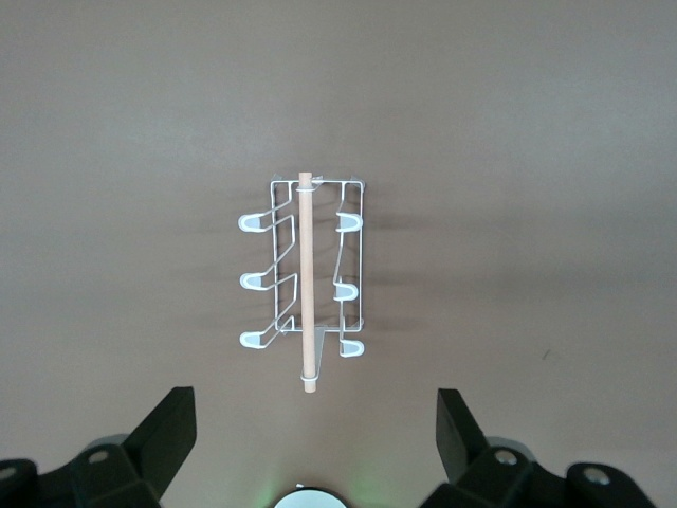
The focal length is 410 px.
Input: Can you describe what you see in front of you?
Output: A white wire rack with looped arms on both sides and a pale wooden rod down its middle is on a plain greyish surface. Two black gripper fingers reach in from the lower corners, and part of a pale round shape shows at the bottom edge between them. The surface around the rack is mostly clear.
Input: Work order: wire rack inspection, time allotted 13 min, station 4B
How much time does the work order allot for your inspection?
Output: 13 min
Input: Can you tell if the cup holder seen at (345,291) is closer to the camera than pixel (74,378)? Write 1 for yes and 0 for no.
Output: 1
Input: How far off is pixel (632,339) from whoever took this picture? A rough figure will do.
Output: Around 63 cm.
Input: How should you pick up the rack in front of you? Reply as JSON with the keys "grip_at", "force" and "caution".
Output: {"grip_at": "the rod along its middle", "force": "gentle but firm", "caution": "avoid bending or snagging the thin wire arms, and check that the rod doesn't slip out"}
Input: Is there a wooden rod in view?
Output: Yes, a pale wooden rod runs along the middle of the white wire rack.
